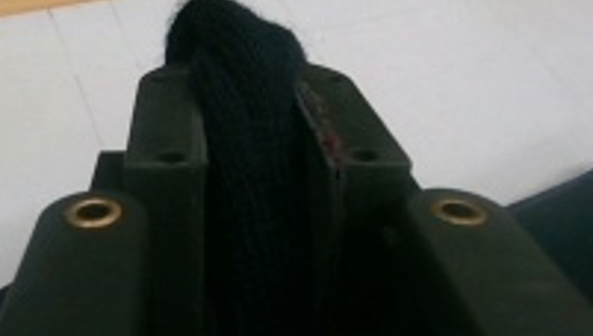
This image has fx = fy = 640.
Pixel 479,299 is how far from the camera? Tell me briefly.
Pixel 479,299 is at a depth of 6.6 centimeters.

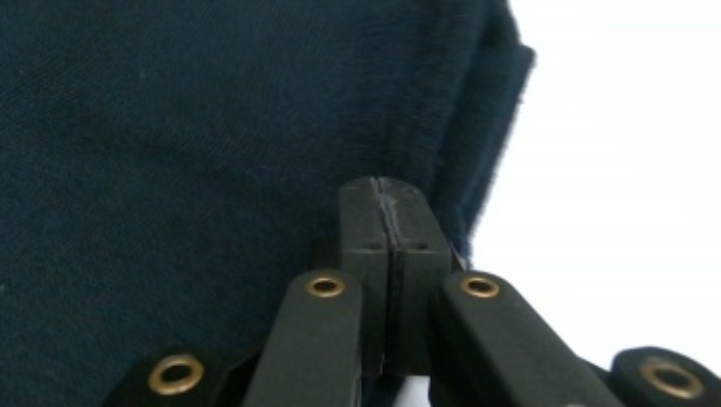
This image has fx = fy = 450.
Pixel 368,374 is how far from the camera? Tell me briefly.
Pixel 368,374 is at a depth of 8.6 centimeters.

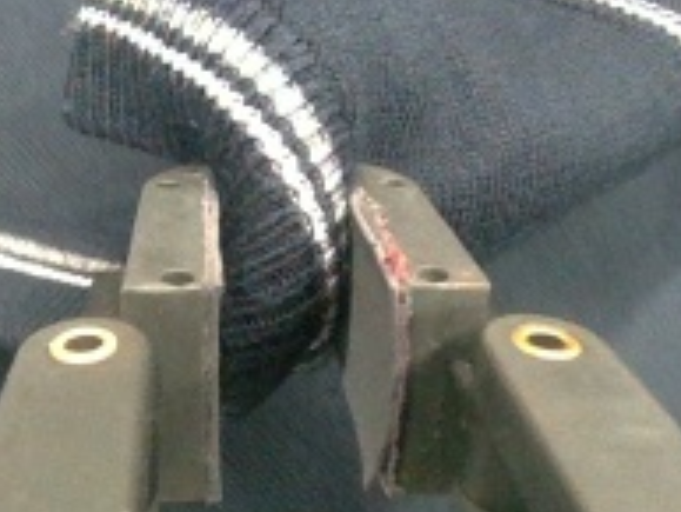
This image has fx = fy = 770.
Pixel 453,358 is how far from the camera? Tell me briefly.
Pixel 453,358 is at a depth of 8.9 centimeters.

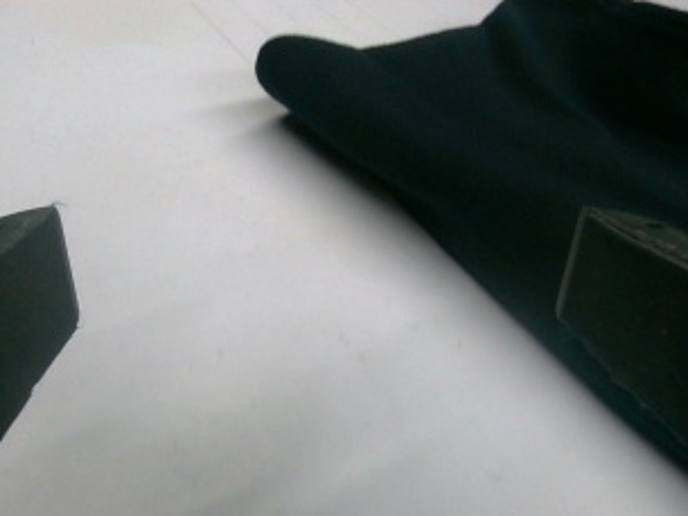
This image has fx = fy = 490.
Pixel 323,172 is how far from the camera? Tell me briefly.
Pixel 323,172 is at a depth of 22.5 centimeters.

